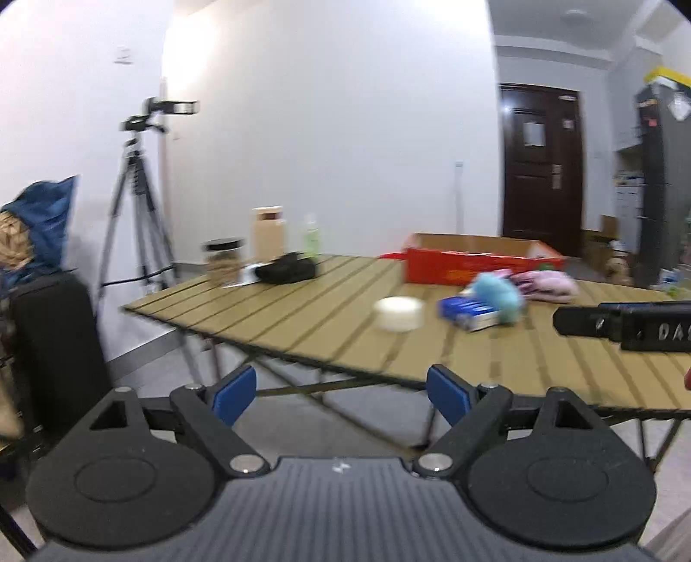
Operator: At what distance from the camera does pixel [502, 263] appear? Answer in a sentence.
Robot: Pixel [502, 263] has a depth from the camera of 0.55 m.
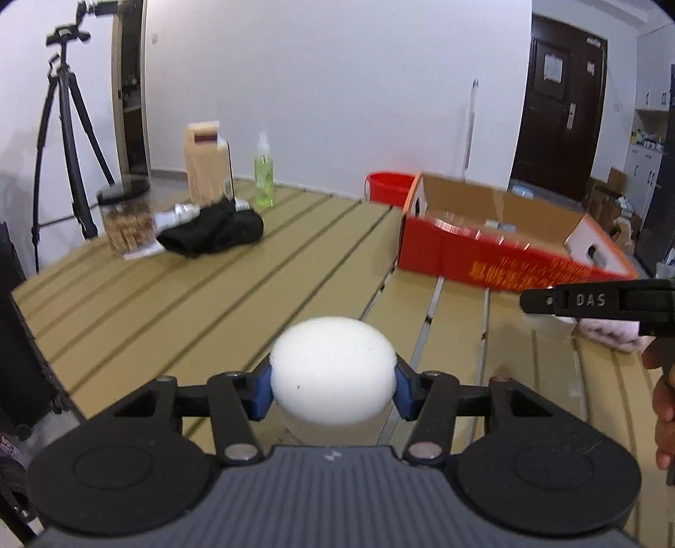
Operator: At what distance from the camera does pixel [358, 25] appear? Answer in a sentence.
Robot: Pixel [358, 25] has a depth from the camera of 1.20 m.
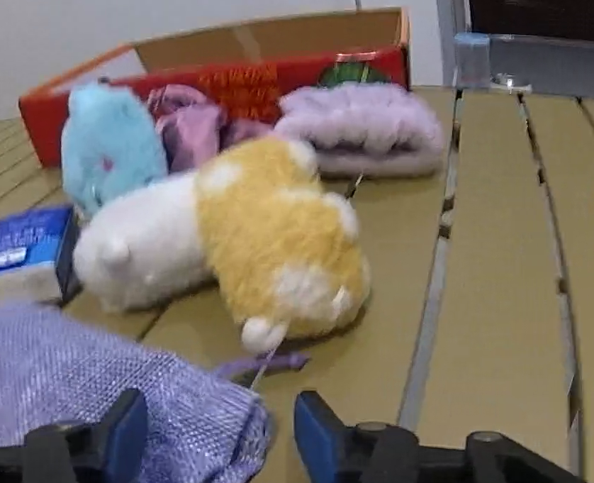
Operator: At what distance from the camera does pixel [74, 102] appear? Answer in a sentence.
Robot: Pixel [74, 102] has a depth from the camera of 0.26 m.
